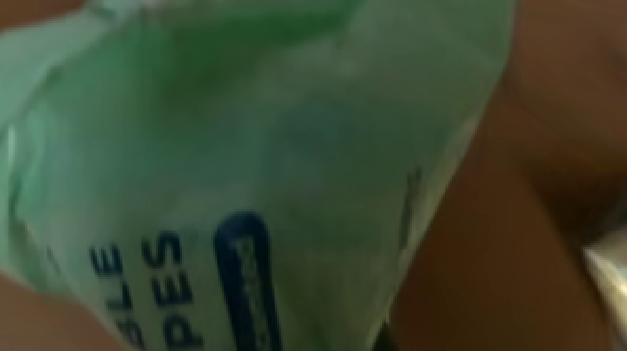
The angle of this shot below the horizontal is 69°.
